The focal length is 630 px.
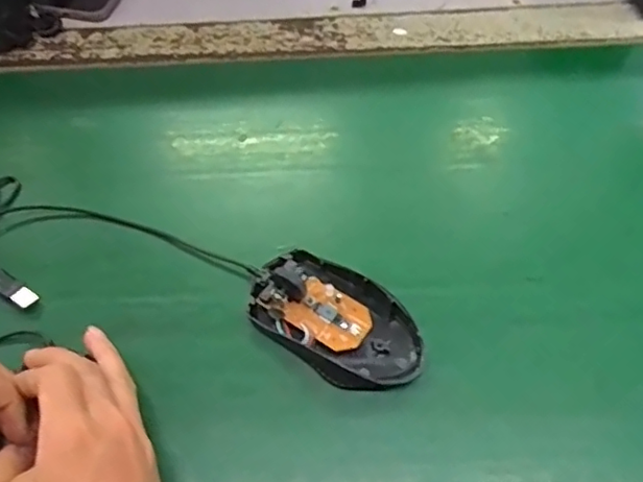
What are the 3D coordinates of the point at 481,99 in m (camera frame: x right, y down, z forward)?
(0.146, -0.130, 0.582)

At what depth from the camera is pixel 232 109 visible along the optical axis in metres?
0.507

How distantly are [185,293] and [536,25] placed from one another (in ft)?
1.235

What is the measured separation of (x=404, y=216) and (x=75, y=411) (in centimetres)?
41.5

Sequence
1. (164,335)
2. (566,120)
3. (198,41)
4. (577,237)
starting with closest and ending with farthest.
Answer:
(164,335)
(198,41)
(566,120)
(577,237)

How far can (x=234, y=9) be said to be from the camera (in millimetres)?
616

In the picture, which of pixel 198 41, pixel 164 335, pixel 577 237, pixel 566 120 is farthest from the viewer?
pixel 577 237

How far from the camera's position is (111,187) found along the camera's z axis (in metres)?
0.492

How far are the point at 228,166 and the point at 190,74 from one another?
112mm

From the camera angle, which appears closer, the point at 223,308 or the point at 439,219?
the point at 223,308

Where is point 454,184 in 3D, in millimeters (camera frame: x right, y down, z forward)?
(134, -57, 638)

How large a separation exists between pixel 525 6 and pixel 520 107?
0.089 metres

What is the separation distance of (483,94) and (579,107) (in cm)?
9.8

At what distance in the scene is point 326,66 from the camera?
0.522 metres

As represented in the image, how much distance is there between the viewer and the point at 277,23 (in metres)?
0.557

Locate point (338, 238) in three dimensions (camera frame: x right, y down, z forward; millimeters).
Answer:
(17, -3, 644)

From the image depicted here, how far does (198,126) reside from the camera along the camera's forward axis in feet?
1.626

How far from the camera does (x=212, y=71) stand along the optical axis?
535 mm

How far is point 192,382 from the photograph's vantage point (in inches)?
15.40

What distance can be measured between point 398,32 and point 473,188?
182mm

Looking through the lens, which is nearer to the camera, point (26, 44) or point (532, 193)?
point (26, 44)

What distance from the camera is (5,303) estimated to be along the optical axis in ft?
1.341

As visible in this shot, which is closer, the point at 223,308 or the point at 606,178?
the point at 223,308
